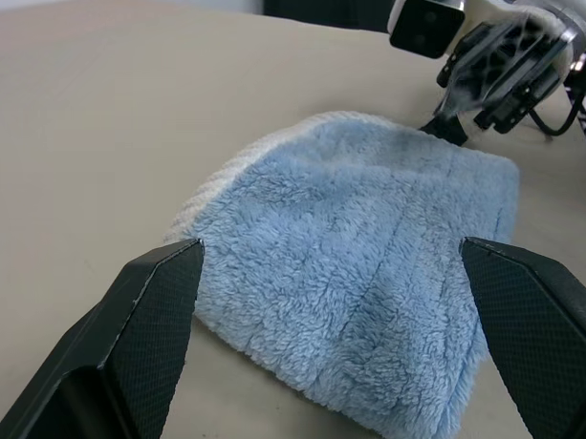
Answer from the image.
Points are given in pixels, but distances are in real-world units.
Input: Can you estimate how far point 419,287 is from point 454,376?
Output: They're about 30 millimetres apart.
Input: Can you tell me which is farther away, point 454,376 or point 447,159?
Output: My answer is point 447,159.
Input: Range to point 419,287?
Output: Point 419,287 sits about 130 millimetres away.
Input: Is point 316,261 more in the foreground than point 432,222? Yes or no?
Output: yes
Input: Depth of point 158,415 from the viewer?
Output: It's 71 millimetres away.
